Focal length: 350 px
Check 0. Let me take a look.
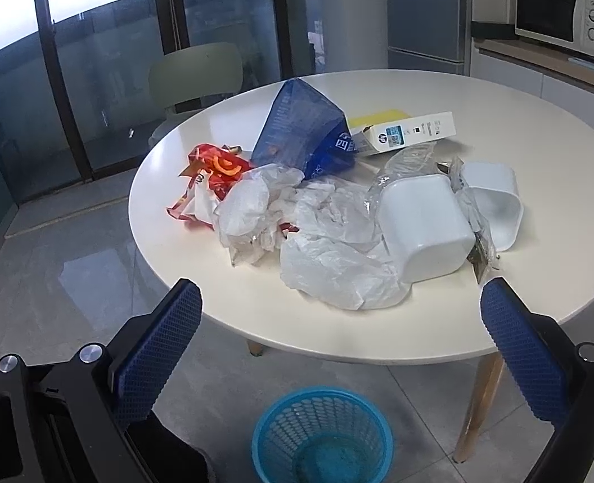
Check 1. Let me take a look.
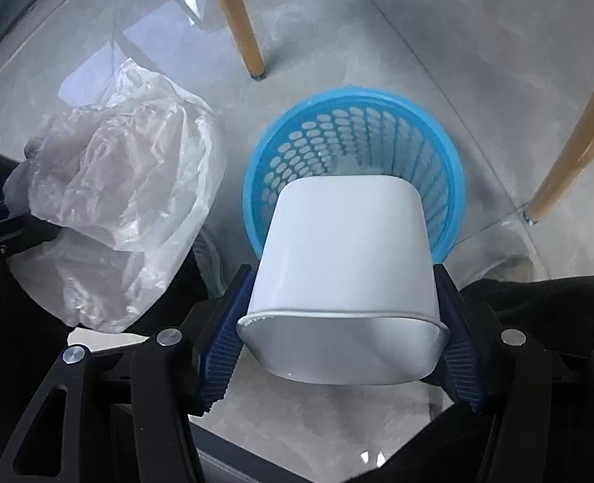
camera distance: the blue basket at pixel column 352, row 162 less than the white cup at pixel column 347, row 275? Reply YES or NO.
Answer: NO.
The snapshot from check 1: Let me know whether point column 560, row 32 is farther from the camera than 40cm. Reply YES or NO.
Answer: YES.
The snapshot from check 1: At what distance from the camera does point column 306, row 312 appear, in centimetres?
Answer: 8.5cm.
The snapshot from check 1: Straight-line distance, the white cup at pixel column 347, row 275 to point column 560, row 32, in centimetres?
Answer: 95.0cm.
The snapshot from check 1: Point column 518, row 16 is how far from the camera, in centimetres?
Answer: 60.0cm.
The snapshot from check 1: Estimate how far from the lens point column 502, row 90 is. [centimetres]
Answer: 59.7cm.
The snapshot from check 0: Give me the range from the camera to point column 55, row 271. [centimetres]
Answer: 148.0cm.
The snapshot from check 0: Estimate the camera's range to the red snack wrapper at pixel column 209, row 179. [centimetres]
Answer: 33.6cm.
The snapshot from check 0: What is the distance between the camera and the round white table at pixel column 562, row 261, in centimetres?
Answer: 24.3cm.
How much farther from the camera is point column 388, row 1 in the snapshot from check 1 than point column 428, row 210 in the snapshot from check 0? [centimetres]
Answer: 46.0cm.
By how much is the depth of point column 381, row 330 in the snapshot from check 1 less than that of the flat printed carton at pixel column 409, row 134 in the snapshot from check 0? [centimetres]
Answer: 28.8cm.
